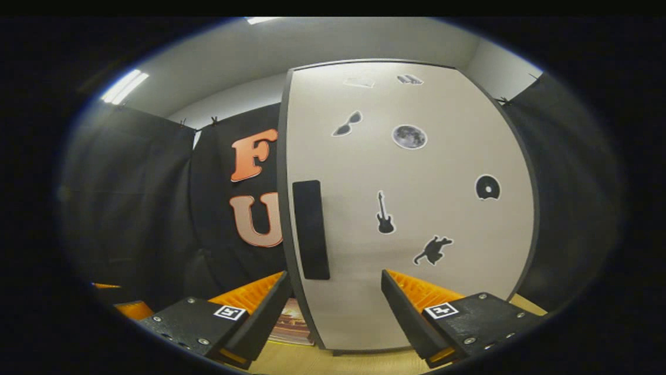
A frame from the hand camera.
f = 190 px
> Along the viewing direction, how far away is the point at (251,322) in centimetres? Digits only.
5.7
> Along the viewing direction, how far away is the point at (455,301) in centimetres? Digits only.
6.0
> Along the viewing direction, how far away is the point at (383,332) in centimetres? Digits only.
12.3
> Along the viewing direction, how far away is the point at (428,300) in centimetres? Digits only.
7.6
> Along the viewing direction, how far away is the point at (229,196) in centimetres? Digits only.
69.3
